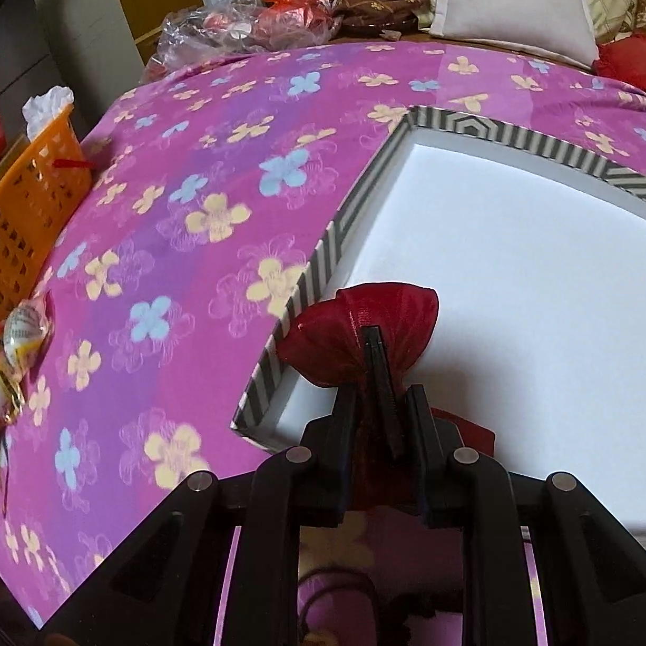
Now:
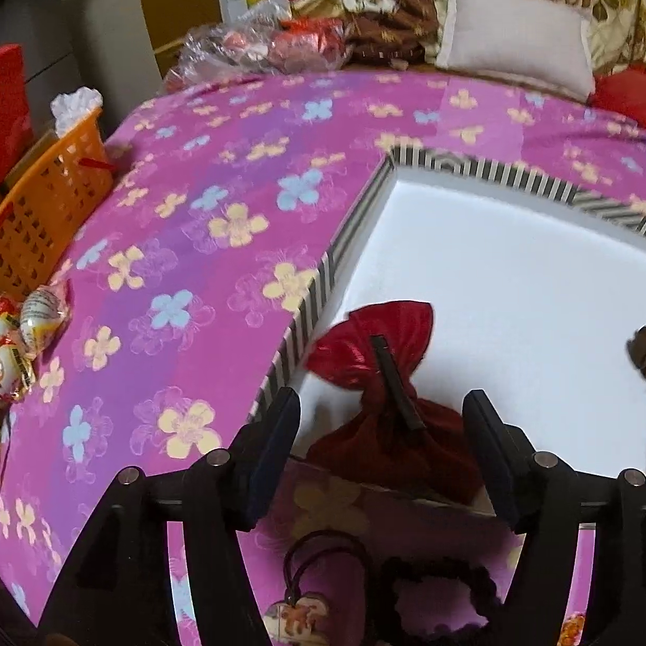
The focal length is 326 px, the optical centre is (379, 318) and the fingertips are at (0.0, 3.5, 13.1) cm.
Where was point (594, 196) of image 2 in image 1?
[627, 172]
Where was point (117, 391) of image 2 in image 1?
[101, 413]
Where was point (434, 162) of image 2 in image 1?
[457, 124]
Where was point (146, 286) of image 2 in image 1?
[124, 293]
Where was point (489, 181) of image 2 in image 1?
[516, 148]
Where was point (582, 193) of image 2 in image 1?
[615, 167]
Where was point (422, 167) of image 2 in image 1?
[443, 129]
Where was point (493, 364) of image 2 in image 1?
[512, 364]
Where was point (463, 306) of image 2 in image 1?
[480, 295]
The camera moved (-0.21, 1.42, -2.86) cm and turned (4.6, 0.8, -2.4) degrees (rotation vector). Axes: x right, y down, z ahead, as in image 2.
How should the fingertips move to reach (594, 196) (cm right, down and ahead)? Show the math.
Same point in image 1: (627, 172)
Lens distortion: too large to triangulate
Depth ~ 20.1 cm
Right of the camera ~ 16.8 cm
Down from the camera ~ -9.5 cm
From the fingertips = (right, down, depth) - fingertips = (16.8, -9.5, 20.1) - (0.0, 3.5, 13.1) = (16.8, -13.0, 7.0) cm
If I closed now, would that point be between the fingertips? no
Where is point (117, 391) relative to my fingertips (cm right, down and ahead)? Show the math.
Same point in image 1: (101, 413)
Lens distortion: too large to triangulate
Depth ~ 16.5 cm
Right of the camera ~ -18.0 cm
Down from the camera ~ 5.0 cm
From the fingertips = (right, down, depth) - fingertips = (-18.0, 5.0, 16.5) - (0.0, 3.5, 13.1) = (-18.0, 1.5, 3.4) cm
If I closed now, would that point be between the fingertips? no
